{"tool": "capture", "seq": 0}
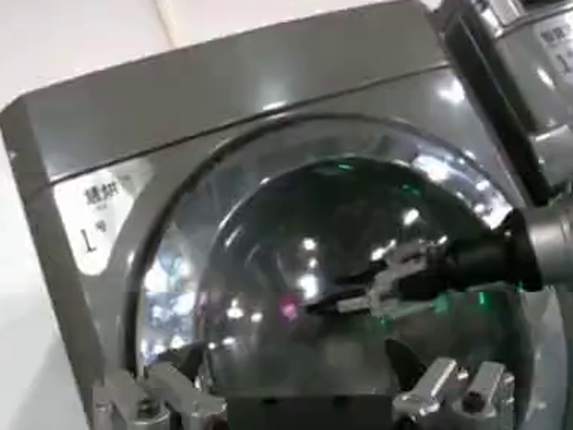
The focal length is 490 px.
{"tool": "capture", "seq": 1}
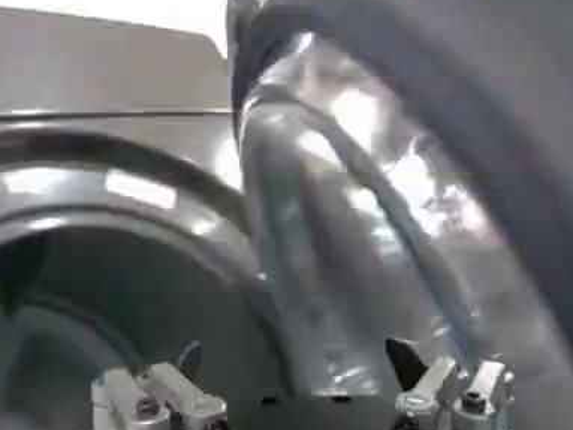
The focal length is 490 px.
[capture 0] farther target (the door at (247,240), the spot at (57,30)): the spot at (57,30)
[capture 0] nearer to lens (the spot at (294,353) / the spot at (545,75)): the spot at (294,353)
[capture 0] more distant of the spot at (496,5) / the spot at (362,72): the spot at (496,5)
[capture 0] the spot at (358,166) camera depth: 62.5cm
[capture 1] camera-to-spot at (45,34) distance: 51.2cm
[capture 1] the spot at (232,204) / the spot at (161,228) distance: 9.5cm
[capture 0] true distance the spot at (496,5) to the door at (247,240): 58.5cm
